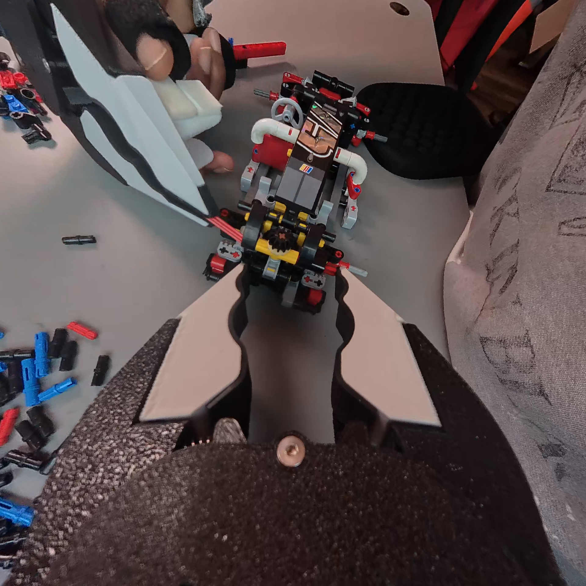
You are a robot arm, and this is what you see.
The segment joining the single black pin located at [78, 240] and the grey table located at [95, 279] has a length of 1.1 inches.
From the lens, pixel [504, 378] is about 6.3 inches away.
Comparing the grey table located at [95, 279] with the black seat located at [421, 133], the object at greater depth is the black seat.
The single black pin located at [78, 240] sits 6.1 inches from the camera.
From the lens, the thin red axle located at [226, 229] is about 5.3 inches away.
